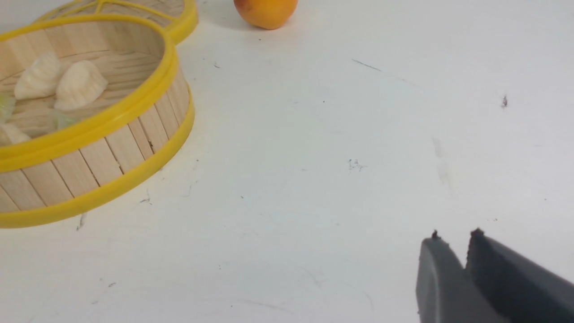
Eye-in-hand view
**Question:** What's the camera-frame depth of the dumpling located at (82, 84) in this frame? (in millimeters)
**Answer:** I'd estimate 358 mm.

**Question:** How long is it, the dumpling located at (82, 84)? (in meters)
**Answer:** That's around 0.050 m.

